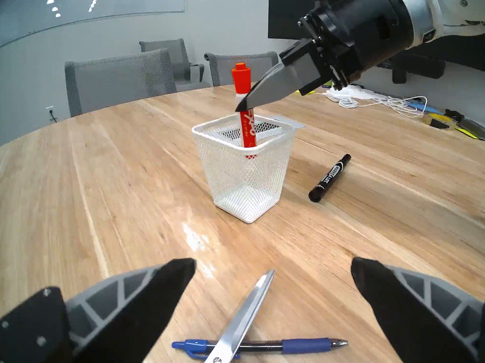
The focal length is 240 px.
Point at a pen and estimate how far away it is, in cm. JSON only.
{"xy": [194, 348], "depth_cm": 17.0}
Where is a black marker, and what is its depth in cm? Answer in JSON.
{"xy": [319, 191], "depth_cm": 34.1}
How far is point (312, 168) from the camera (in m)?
0.434
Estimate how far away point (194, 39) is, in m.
2.161
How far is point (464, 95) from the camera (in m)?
0.868
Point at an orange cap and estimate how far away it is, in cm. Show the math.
Pixel: (241, 73)
Edge pixels: (240, 62), (242, 94)
Apparent span = sqrt((242 - 240)**2 + (94 - 62)**2) = 32 px
Real span ~ 3.1 cm
Depth = focal length * real span / apparent span = 240 * 3.1 / 32 = 23.2 cm
